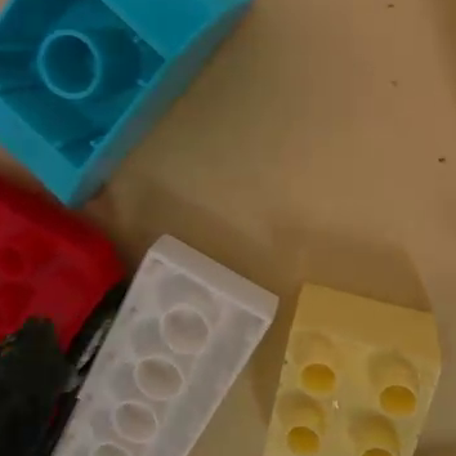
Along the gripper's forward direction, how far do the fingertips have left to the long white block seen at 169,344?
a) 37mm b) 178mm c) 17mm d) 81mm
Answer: c
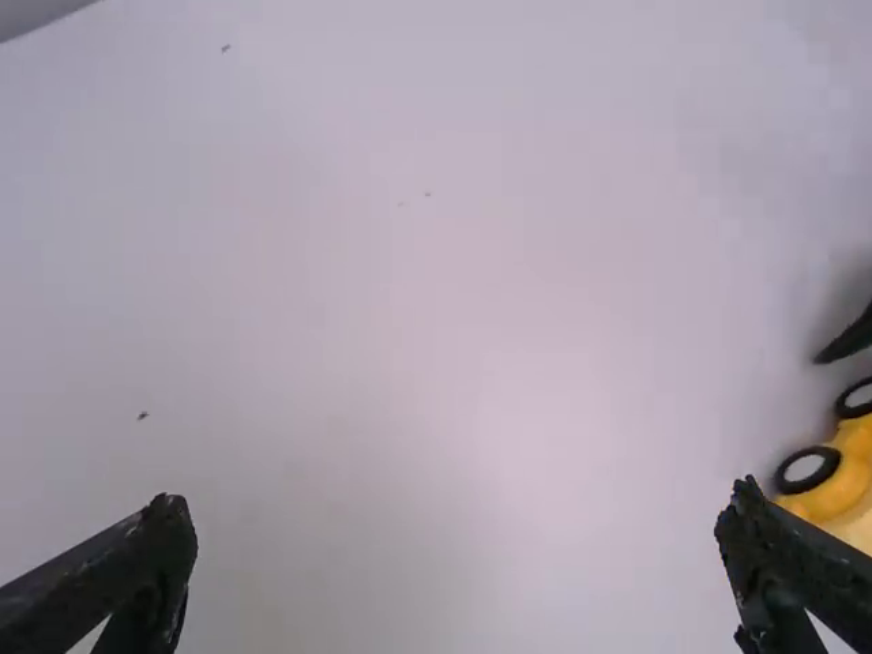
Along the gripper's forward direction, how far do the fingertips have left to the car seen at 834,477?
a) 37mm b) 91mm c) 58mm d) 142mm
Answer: b
